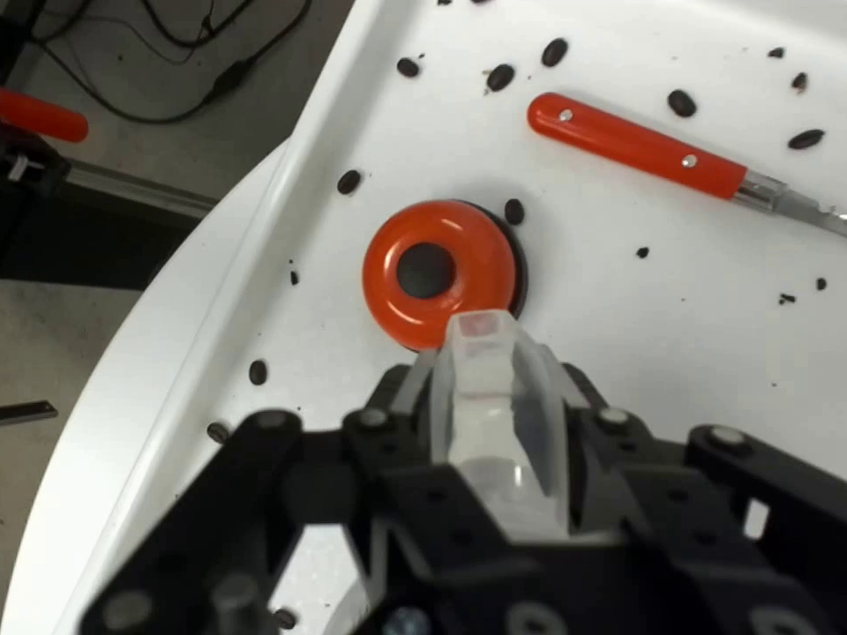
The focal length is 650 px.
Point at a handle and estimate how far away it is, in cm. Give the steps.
Location: (565, 120)
Edge pixels: (529, 106), (740, 185)
Size in the image = sqrt((740 - 529)^2 + (185 - 106)^2) = 225 px
Physical size: about 8.6 cm
Distance from the camera = focal length * physical size / size in the image = 650 * 8.6 / 225 = 24.8 cm
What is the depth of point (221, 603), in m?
0.084
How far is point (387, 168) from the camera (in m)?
0.302
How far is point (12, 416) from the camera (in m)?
0.479
